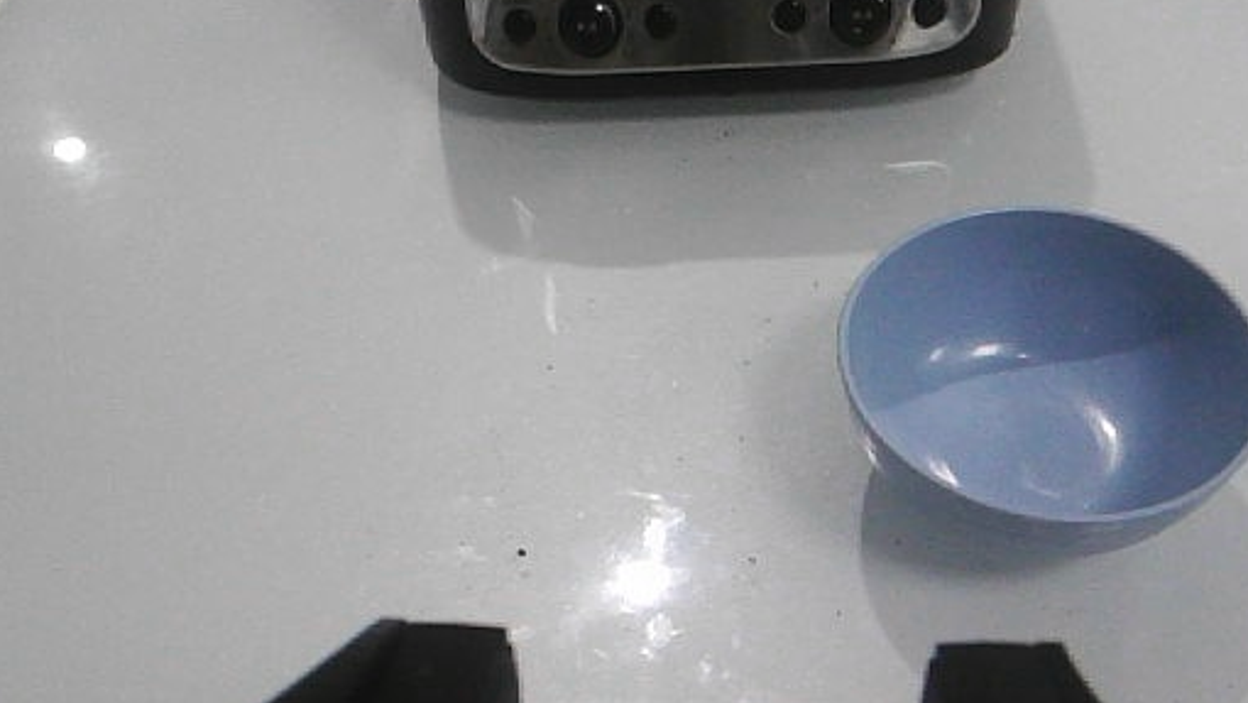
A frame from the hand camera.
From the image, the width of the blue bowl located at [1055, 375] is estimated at 133 mm.
